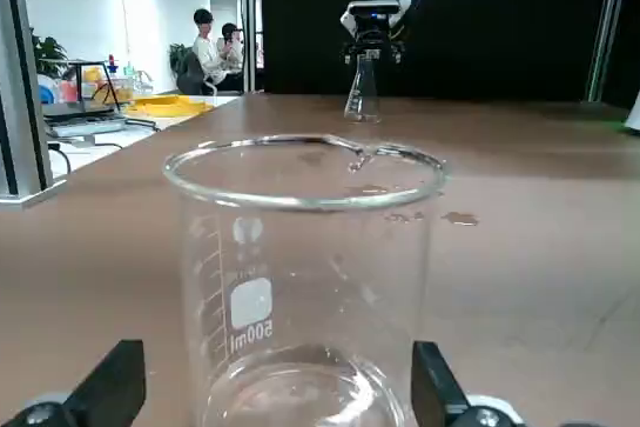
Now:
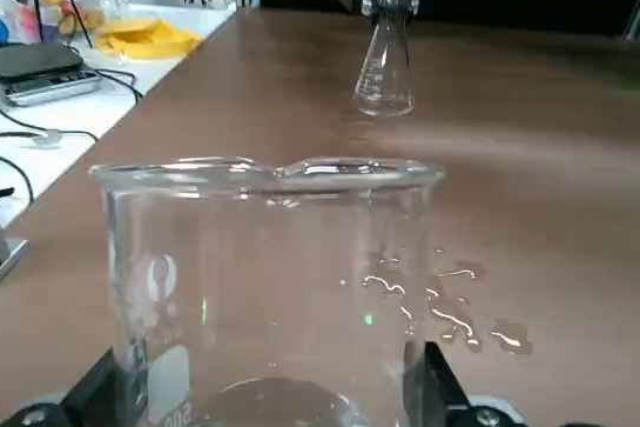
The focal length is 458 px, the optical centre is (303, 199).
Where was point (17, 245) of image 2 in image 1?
[58, 181]
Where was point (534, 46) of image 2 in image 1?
[504, 105]
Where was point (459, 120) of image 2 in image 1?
[431, 135]
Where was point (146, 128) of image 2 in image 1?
[164, 142]
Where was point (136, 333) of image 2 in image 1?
moved
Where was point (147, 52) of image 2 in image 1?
[166, 113]
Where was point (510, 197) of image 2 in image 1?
[469, 165]
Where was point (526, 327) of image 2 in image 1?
[474, 215]
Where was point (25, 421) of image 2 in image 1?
on the gripper
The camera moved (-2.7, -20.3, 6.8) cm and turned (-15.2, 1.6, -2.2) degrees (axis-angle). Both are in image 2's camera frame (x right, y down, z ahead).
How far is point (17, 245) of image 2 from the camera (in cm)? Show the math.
Match in image 1: (58, 181)
Lens distortion: small
Corrected for the turn = (58, 181) rotated by (15.2, -1.6, 2.2) degrees = (32, 43)
Shift in y = 43 - 245 = -202 px
Pixels from centre = 43 - 199 = -156 px
Depth = (focal length * move down - pixels from centre * move ahead) / shift = (458 * (-20.3) - (-156) * 6.8) / (-202) = (-9297.4 - (-1060.8)) / (-202) = -8236.6 / (-202) = 40.8 cm
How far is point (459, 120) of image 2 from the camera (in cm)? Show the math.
Match in image 1: (431, 135)
Lens distortion: small
Corrected for the turn = (431, 135) rotated by (15.2, -1.6, 2.2) degrees = (431, 9)
Shift in y = 9 - 120 = -111 px
Pixels from centre = 9 - 199 = -190 px
Depth = (focal length * move down - pixels from centre * move ahead) / shift = (458 * (-20.3) - (-190) * 6.8) / (-111) = (-9297.4 - (-1292)) / (-111) = -8005.4 / (-111) = 72.1 cm
